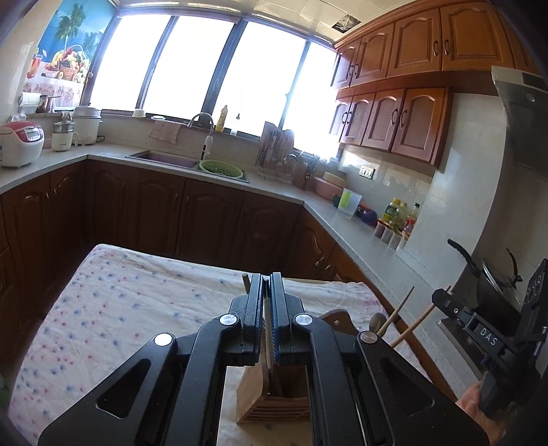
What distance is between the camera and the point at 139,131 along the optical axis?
1399 millimetres

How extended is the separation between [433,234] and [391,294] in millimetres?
415

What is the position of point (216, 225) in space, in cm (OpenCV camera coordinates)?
(-28.8, 0.3, 126.3)

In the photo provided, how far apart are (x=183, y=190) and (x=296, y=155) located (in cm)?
86.5

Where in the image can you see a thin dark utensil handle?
(266, 343)

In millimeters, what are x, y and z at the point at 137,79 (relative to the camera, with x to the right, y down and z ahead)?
(-1159, -1338, 1335)

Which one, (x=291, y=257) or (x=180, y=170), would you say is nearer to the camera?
(x=180, y=170)

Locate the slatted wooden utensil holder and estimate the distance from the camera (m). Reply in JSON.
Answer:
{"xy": [274, 401], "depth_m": 0.147}

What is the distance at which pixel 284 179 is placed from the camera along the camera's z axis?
63.78 inches

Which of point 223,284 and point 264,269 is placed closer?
point 223,284

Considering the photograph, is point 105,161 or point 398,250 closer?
point 398,250

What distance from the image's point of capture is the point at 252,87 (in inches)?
62.63

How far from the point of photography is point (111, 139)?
1353mm

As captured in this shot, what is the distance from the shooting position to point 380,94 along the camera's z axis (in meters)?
1.022

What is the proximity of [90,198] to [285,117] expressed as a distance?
1693 millimetres

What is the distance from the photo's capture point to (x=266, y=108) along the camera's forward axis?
5.522 feet

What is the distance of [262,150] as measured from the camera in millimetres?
1477

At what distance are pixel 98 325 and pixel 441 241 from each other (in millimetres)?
1080

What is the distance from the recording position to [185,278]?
42.5 centimetres
